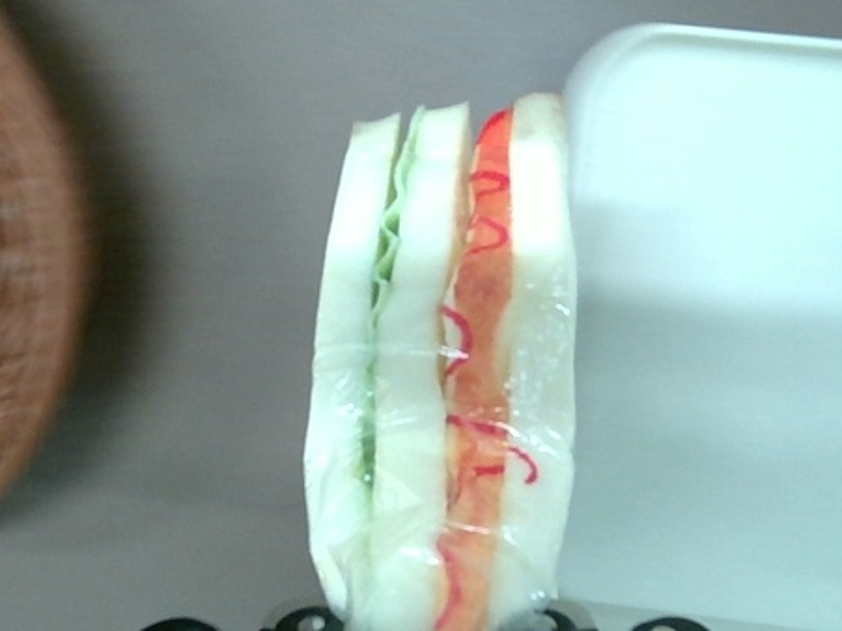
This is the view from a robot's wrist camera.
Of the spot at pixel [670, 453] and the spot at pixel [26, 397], the spot at pixel [26, 397] is higher.
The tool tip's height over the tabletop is 0.155 m.
